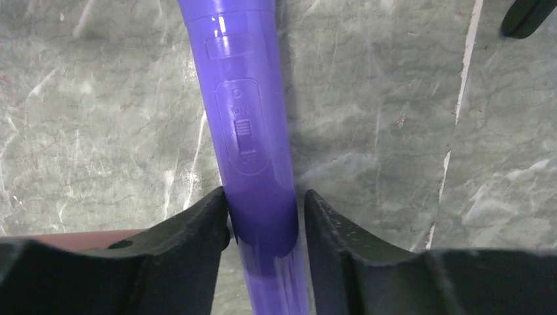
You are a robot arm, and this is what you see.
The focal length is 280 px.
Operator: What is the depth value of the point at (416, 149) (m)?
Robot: Around 0.139 metres
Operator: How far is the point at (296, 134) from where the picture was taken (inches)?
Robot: Around 5.7 inches
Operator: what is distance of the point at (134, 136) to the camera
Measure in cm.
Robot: Around 15.8 centimetres
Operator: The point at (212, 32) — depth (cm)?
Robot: Around 10.4 centimetres
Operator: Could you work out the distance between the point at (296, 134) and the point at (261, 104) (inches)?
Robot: Around 1.5 inches
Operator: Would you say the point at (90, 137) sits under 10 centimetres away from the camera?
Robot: Nope
